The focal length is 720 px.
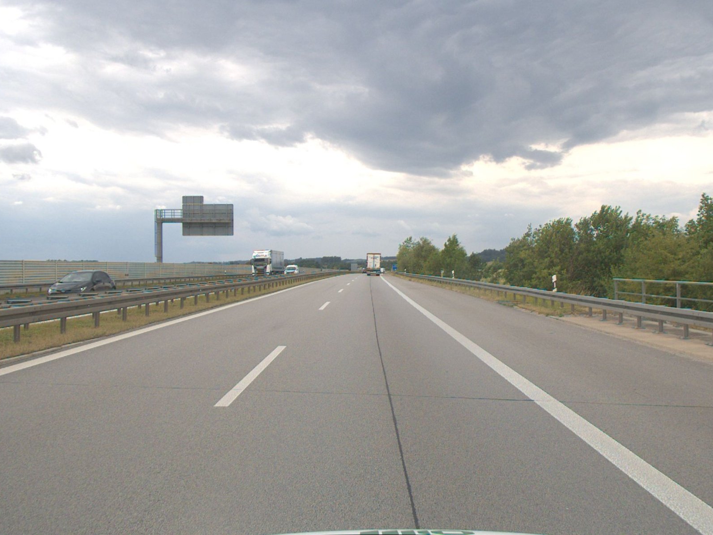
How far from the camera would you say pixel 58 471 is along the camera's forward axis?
17.4ft

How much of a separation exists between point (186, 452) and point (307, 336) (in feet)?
31.6

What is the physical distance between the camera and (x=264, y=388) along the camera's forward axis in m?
8.98

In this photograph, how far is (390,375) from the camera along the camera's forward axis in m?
10.1

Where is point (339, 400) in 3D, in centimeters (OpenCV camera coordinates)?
(-19, 143, 816)

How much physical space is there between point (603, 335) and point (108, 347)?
10.8 m

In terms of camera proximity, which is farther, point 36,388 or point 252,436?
point 36,388

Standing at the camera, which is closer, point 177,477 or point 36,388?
point 177,477

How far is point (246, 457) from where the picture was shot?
5.75 metres

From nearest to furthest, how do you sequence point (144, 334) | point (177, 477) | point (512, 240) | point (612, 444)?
point (177, 477), point (612, 444), point (144, 334), point (512, 240)

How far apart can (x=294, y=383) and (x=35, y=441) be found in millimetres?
3610

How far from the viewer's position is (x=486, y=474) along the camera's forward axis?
5301 millimetres

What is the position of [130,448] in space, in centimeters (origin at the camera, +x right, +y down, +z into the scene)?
(-186, 142, 600)

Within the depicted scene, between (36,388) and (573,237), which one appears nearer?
(36,388)

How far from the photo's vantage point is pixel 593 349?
542 inches

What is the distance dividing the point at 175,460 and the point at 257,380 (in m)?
3.94

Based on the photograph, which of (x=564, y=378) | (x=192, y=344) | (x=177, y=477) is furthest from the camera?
(x=192, y=344)

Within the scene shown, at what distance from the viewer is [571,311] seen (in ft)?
78.0

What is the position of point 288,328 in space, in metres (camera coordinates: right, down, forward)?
(-1.63, 1.41, 17.46)

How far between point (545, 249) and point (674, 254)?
17.1 m

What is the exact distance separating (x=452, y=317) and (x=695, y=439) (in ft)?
51.9

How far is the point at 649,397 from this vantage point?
8.58 metres

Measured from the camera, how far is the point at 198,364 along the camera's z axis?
1114 cm
